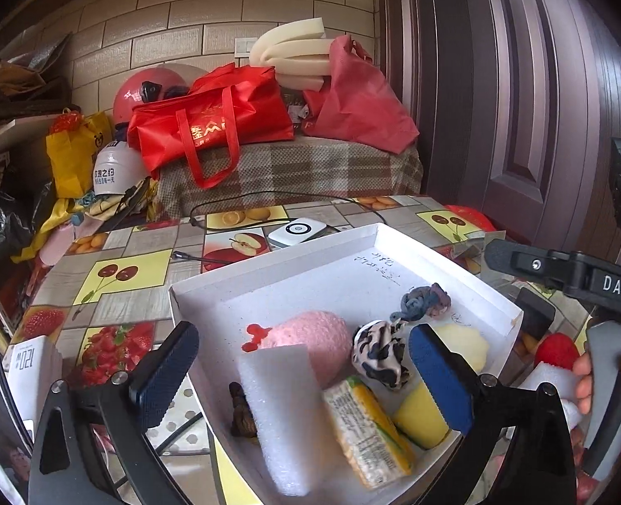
### How much distance separates the camera from the blue knit wad @ (424, 302) (centimeters)? Digits only.
23.7

### At what distance from the camera does the pink puff @ (315, 337) appear (centimeters)? Digits only.
18.0

### How long would a straight line from the pink puff @ (315, 337) to the yellow sponge @ (420, 414) be (centimeters)? Digits only.
9.8

### distance from camera to the yellow tissue pack @ (368, 434) (centimeters)? Digits only.
10.9

### What is the depth value of the zebra cloth @ (379, 354) (centimeters)? Digits only.
17.0

### which is deeper the white foam block @ (283, 416) or the yellow sponge @ (420, 414)
yellow sponge

### Let me know whether the spot at (278, 289) is farther from the camera than 60 centimetres.
no

